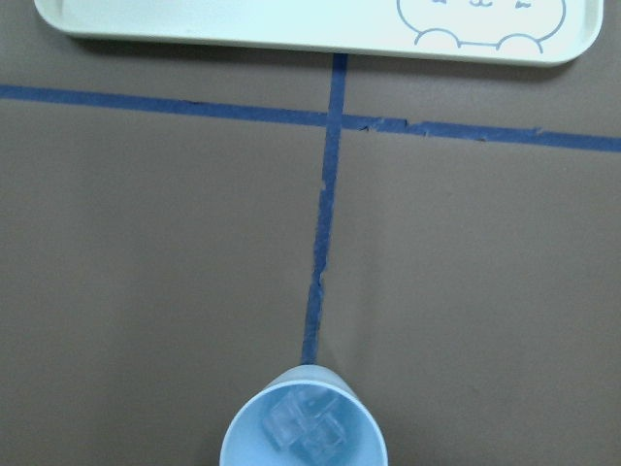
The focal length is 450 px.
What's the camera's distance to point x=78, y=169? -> 30.7 cm
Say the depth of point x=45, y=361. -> 29.8 cm
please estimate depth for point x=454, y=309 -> 29.0 cm
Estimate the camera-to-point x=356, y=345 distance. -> 29.1 cm
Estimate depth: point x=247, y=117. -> 30.5 cm
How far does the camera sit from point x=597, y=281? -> 28.8 cm
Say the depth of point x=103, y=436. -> 29.3 cm
